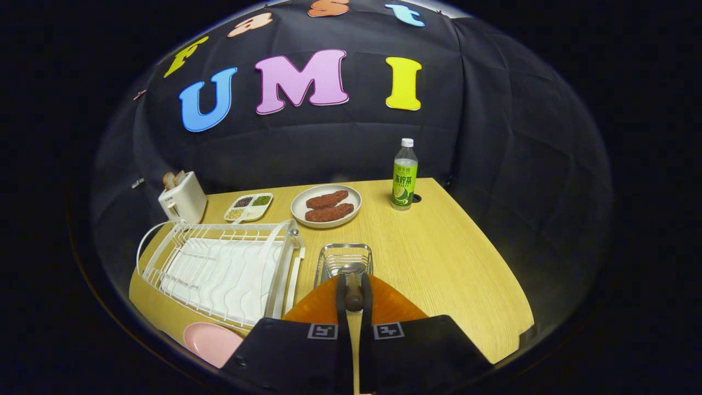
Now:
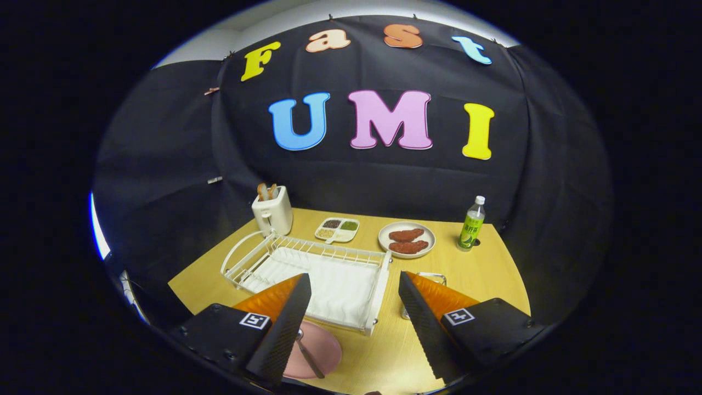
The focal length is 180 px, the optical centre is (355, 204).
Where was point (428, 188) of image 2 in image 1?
[348, 148]
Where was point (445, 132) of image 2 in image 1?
[364, 85]
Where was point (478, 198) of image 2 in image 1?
[405, 140]
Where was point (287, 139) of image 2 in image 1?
[193, 121]
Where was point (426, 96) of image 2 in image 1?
[341, 53]
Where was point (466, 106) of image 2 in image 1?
[388, 60]
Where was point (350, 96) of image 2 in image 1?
[257, 65]
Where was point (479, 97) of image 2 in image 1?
[405, 52]
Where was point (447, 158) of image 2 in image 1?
[369, 112]
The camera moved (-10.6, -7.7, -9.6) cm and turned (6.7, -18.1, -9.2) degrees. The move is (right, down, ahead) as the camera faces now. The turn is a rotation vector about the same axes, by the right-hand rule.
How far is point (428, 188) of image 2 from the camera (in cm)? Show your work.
Same point in image 1: (348, 148)
Lens distortion: too large to triangulate
Depth ~ 75.9 cm
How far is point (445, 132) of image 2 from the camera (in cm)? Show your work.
Same point in image 1: (364, 85)
Lens distortion: too large to triangulate
Depth ~ 63.3 cm
